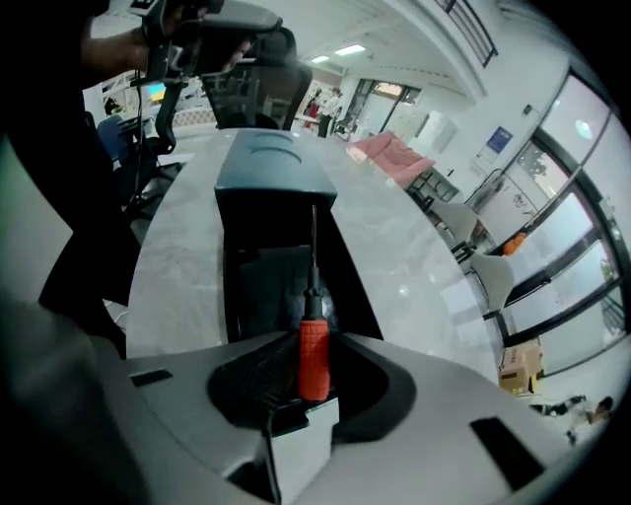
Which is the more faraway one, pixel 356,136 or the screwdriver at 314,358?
Pixel 356,136.

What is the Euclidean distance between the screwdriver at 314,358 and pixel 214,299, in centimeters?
12.9 centimeters.

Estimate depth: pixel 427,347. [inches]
7.2 inches.

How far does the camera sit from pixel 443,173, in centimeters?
208.9 centimeters.

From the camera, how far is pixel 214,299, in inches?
5.8 inches.

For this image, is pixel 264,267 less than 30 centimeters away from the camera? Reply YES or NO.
YES.

